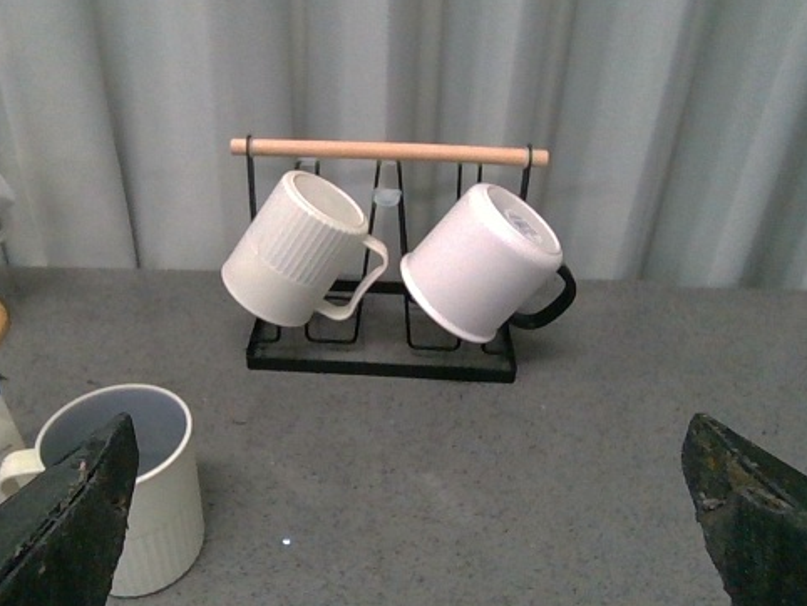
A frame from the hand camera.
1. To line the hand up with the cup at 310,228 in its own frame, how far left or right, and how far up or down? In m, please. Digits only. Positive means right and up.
(-0.032, -0.135)
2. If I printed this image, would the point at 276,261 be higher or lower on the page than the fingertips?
higher
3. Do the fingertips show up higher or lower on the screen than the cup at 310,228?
lower
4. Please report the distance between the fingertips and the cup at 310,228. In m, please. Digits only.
0.382
